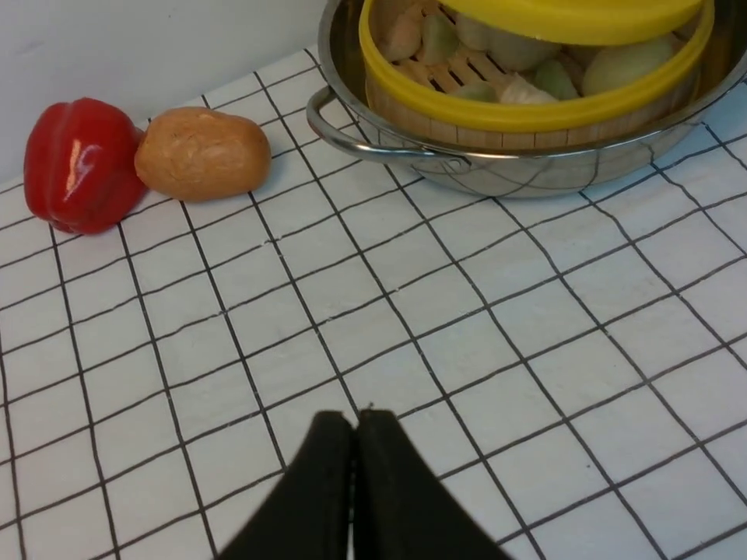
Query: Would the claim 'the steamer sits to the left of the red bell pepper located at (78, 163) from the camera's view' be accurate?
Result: no
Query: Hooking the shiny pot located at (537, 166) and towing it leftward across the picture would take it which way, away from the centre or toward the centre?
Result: toward the centre
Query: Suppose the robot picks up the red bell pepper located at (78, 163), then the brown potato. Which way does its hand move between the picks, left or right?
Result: right
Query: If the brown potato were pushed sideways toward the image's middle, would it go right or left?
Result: right
